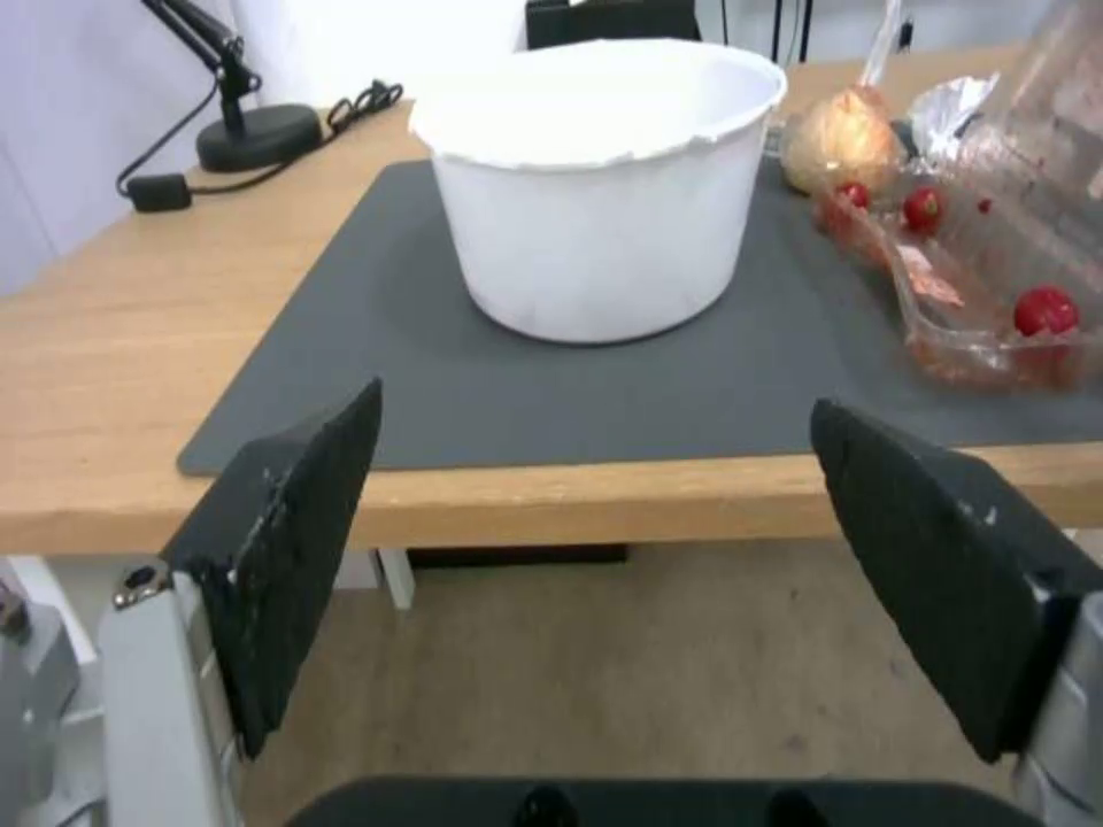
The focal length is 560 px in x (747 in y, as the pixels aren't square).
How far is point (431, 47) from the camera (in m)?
0.810
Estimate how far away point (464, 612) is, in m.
1.193
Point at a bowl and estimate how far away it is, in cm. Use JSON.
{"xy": [598, 194], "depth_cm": 27.3}
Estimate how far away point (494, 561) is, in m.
1.271
